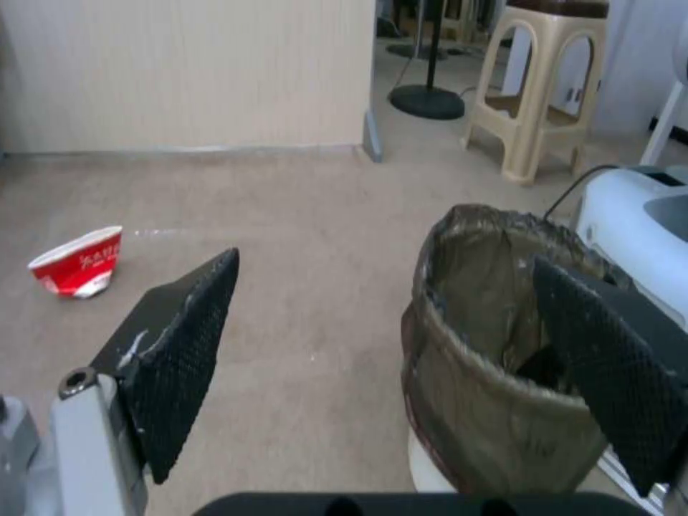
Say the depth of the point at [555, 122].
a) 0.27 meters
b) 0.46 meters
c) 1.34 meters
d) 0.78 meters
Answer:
c
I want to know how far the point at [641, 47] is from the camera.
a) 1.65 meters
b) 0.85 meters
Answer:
a
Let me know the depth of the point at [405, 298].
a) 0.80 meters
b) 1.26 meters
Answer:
a
